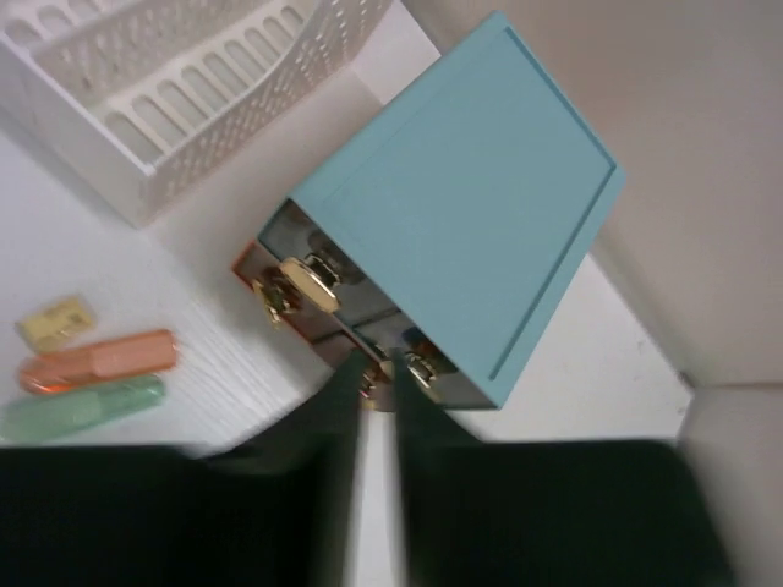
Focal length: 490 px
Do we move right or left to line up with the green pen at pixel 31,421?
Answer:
For the green pen at pixel 31,421, it's left.
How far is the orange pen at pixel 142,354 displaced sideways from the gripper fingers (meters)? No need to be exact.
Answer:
0.15 m left.
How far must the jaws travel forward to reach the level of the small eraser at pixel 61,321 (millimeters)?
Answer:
94 mm more.
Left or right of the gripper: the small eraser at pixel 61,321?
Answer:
Left, that's it.
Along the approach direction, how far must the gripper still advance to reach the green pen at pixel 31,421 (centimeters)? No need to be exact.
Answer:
Looks like 4 cm.
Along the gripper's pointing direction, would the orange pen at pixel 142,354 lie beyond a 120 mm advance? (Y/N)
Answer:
N.
